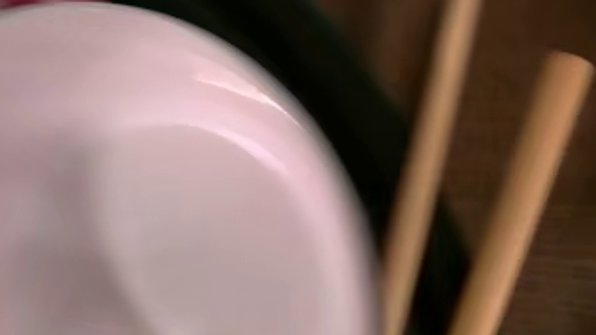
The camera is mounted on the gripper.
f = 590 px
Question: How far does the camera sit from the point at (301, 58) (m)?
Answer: 0.141 meters.

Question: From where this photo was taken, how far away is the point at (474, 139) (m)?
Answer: 0.149 meters.

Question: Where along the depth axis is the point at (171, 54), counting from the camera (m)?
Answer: 0.140 meters.

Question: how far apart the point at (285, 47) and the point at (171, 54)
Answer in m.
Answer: 0.028 meters.

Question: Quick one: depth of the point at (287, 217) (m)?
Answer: 0.148 meters.

